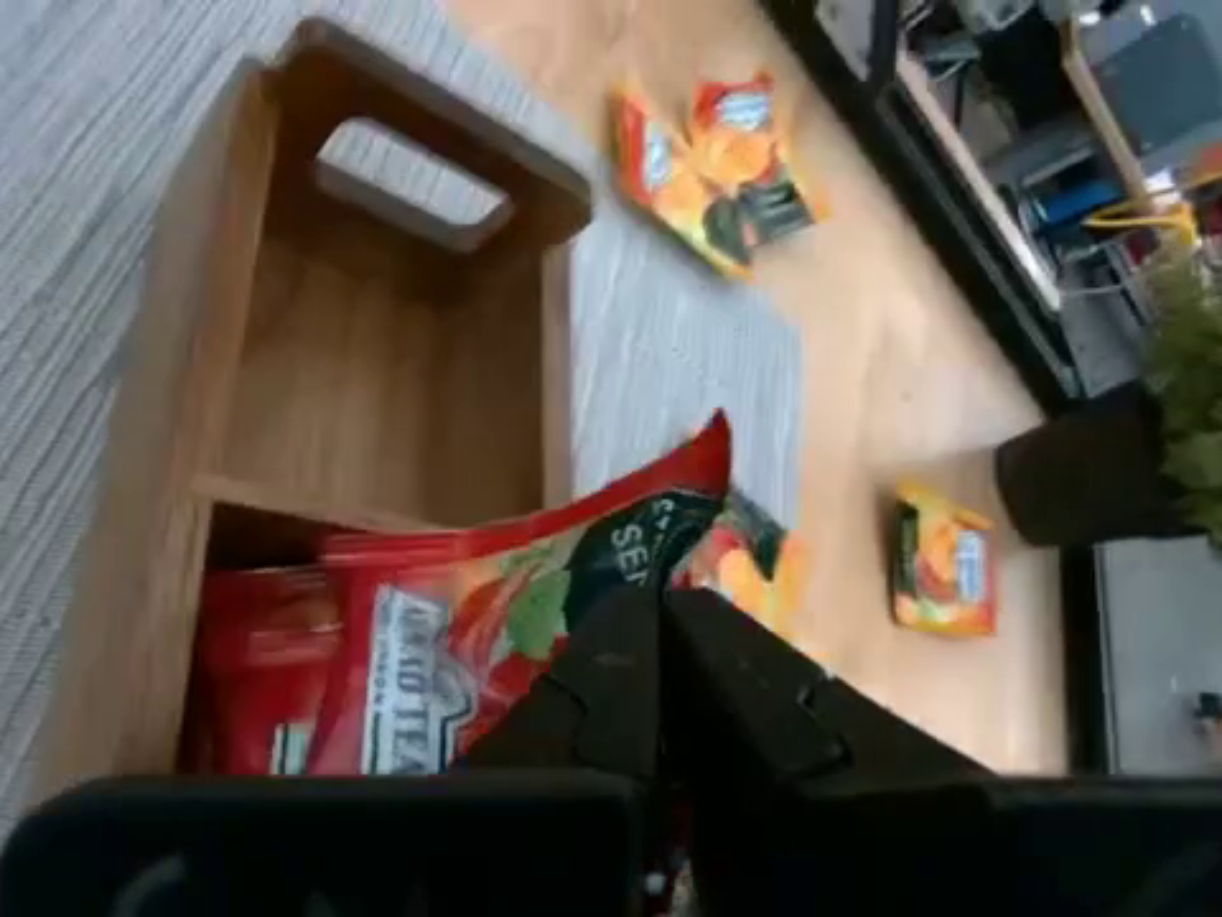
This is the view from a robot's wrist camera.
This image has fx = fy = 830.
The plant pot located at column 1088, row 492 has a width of 3.2 inches.
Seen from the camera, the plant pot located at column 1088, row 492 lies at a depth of 16.8 inches.
